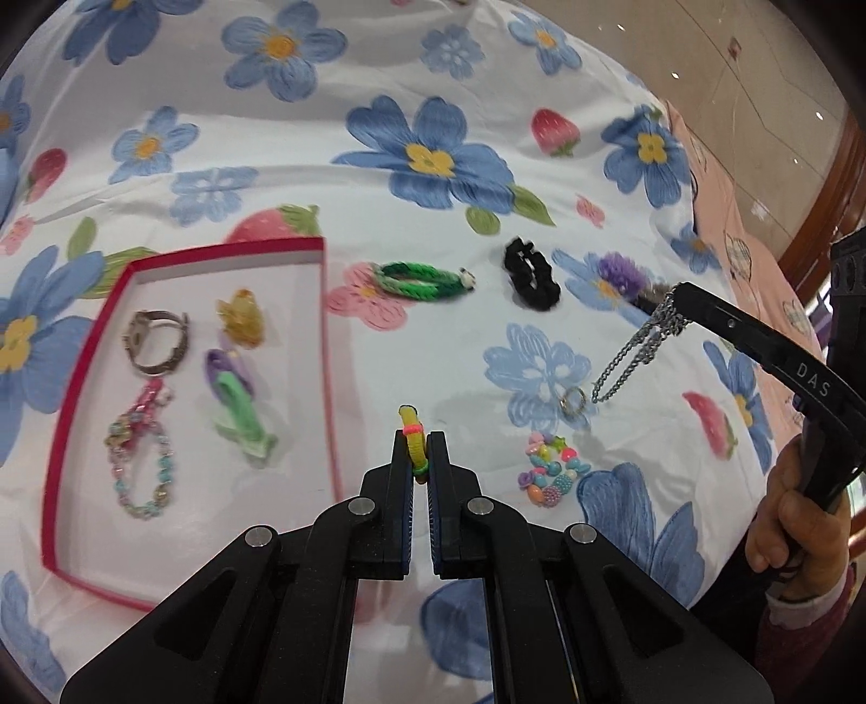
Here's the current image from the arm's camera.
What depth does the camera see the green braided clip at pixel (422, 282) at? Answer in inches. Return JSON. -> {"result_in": 11.6}
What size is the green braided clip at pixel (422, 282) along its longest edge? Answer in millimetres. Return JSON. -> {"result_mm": 88}
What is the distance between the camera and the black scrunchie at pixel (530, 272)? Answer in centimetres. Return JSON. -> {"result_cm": 32.0}
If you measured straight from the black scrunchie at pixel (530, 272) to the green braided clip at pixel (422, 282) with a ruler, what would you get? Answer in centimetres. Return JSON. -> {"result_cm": 11.5}
